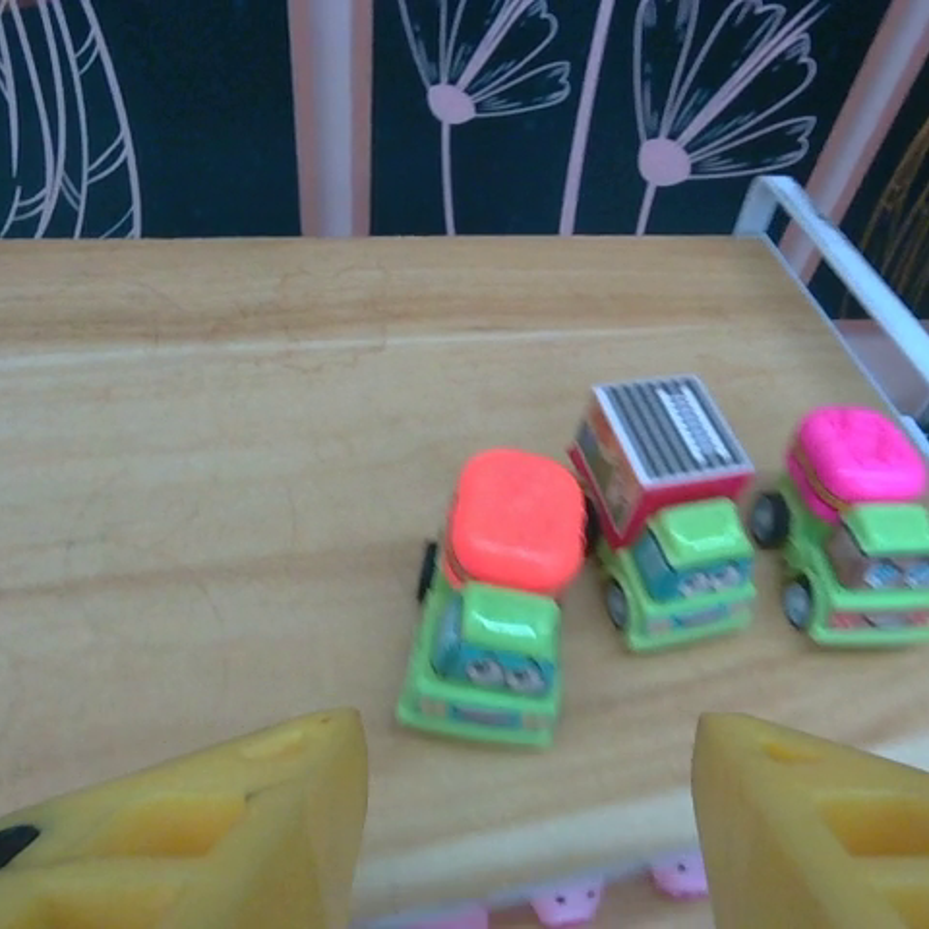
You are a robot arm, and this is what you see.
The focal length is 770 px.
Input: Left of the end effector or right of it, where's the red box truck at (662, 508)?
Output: right
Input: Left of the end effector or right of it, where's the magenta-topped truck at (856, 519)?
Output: right
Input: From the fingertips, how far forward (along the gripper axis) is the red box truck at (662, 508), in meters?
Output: 0.068 m
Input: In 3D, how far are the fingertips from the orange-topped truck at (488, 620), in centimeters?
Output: 4.1 cm
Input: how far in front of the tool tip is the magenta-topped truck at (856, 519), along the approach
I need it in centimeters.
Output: 7.3 cm
